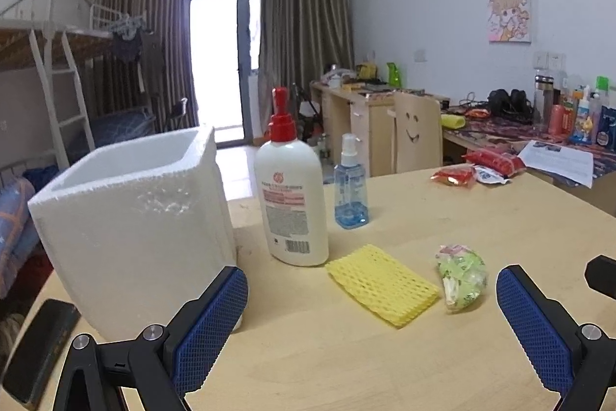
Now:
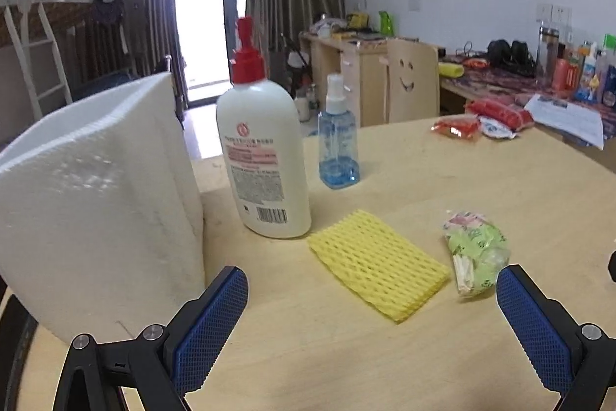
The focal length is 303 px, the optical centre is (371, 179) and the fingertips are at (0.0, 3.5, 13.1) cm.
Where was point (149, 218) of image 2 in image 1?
[214, 241]
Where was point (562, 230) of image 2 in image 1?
[541, 258]
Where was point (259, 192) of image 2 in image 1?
[288, 227]
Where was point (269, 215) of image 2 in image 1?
[295, 246]
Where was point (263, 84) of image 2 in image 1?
[294, 143]
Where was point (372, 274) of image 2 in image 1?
[377, 291]
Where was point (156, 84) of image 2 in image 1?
[208, 136]
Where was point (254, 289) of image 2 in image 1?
[282, 304]
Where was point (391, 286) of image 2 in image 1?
[393, 300]
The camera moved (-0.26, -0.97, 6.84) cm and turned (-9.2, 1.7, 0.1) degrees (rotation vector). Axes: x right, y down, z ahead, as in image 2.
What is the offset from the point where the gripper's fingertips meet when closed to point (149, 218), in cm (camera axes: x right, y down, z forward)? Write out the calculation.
Same point in image 1: (214, 241)
Lens distortion: too large to triangulate
Estimated depth ≈ 13.3 cm
Right of the camera ≈ -12.3 cm
Down from the camera ≈ 2.1 cm
Offset = (right, down, depth) - fingertips = (-12.3, 2.1, 13.3) - (0.0, 3.5, 13.1) = (-12.3, -1.4, 0.2) cm
Would closing now pinch that exact spot? no
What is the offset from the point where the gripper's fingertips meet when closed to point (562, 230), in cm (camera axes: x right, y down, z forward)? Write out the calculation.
Same point in image 1: (541, 258)
Lens distortion: too large to triangulate
Estimated depth ≈ 27.8 cm
Right of the camera ≈ 20.7 cm
Down from the camera ≈ 5.5 cm
Offset = (right, down, depth) - fingertips = (20.7, 5.5, 27.8) - (0.0, 3.5, 13.1) = (20.7, 2.0, 14.7) cm
Would closing now pinch that exact spot? no
